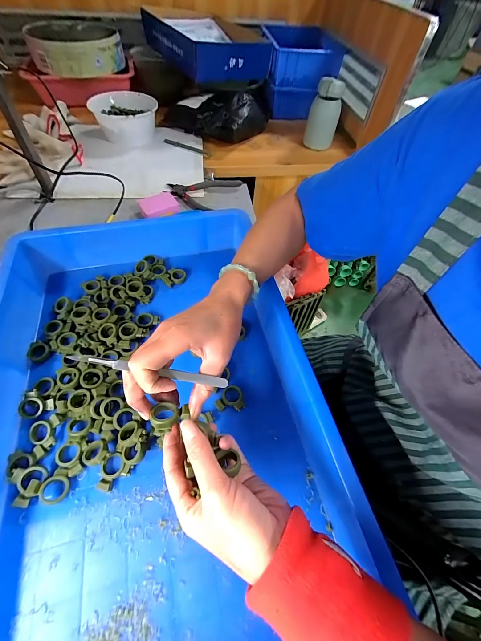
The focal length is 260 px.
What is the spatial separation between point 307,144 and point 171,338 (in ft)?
2.486

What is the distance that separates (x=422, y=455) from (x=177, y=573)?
28.1 centimetres

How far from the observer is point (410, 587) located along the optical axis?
1.118 feet

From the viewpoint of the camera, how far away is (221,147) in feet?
2.431

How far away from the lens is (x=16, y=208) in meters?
0.573

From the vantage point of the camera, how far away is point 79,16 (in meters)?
0.821

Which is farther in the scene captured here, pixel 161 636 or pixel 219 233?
pixel 219 233

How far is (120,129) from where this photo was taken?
0.677 meters

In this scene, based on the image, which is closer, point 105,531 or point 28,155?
point 105,531

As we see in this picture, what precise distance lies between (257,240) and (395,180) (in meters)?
0.156

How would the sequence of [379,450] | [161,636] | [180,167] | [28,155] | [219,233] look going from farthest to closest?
[180,167]
[28,155]
[219,233]
[379,450]
[161,636]

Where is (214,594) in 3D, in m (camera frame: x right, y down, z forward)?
(-0.026, 0.264, 0.254)

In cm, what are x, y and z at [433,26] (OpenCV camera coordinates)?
(38.3, -58.3, 52.4)

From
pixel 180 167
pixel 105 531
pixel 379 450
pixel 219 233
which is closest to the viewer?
pixel 105 531

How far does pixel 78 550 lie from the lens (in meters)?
0.266

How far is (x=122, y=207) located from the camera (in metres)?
0.578

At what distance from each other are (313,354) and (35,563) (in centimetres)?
45.1

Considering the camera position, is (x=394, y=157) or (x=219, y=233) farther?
(x=219, y=233)

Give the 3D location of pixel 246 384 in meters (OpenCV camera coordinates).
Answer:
(0.008, 0.088, 0.364)

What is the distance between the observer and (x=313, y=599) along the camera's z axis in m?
0.166

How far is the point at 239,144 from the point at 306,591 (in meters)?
0.898

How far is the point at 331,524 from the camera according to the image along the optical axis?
0.930 feet

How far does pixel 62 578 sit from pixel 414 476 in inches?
14.94
